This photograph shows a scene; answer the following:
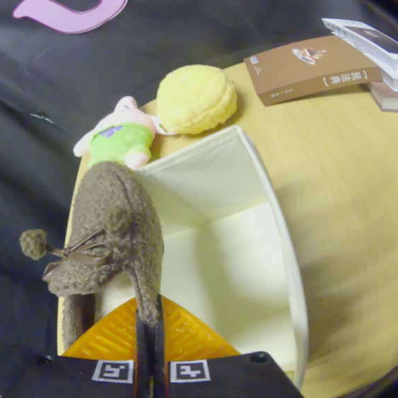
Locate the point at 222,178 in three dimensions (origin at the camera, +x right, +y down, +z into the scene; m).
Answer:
(0.024, -0.023, 0.228)

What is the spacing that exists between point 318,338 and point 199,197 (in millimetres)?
244

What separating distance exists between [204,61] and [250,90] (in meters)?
0.30

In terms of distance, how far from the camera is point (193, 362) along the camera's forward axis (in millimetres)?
65

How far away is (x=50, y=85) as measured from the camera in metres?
0.55

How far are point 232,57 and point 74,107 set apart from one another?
565mm

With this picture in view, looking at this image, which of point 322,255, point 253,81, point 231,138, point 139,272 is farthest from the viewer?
point 253,81

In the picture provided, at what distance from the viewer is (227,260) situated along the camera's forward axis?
11.24 inches

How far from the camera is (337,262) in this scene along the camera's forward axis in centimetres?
23.4

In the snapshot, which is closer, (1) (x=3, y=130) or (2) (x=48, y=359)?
(2) (x=48, y=359)

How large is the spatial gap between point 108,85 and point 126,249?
0.72 meters

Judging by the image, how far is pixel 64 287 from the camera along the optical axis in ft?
0.35

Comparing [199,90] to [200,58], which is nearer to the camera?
[199,90]

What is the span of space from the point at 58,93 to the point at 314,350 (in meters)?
0.94

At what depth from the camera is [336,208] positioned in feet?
0.87

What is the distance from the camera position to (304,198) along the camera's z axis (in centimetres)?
29.2

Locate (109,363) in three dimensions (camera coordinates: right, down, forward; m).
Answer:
(-0.029, 0.069, 0.058)

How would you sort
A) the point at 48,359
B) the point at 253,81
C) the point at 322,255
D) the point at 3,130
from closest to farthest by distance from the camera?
1. the point at 48,359
2. the point at 322,255
3. the point at 253,81
4. the point at 3,130

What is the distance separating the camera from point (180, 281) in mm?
300

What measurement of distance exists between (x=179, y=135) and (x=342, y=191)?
334mm

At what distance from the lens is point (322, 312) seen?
21.3cm

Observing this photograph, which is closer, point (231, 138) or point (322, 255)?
point (231, 138)

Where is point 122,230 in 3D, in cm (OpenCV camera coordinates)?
(-4.3, 2.0, 12.5)
